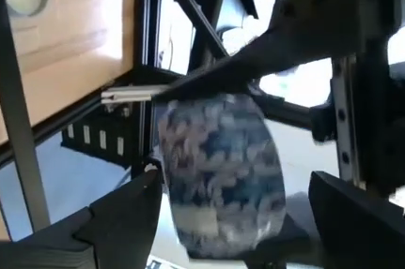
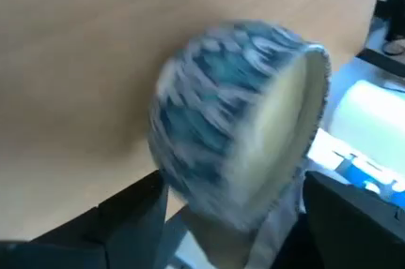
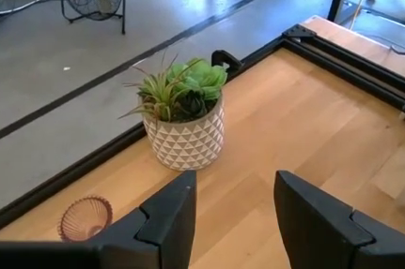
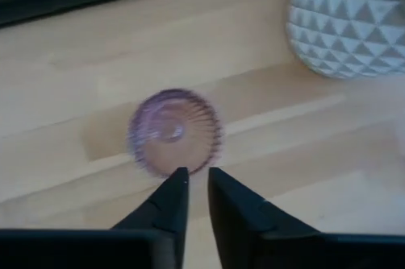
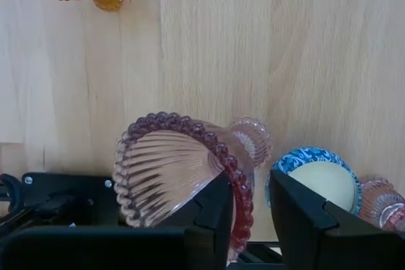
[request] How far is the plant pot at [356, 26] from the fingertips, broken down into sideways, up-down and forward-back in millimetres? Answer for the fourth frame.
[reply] right: 126 / up: 65 / forward: 111
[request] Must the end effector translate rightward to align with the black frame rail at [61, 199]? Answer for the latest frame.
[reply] no
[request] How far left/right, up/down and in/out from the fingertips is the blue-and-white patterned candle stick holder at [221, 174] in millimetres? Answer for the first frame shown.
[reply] left: 6 / up: 10 / back: 11
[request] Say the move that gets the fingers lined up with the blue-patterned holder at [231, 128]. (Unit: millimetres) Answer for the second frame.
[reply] left: 4 / up: 29
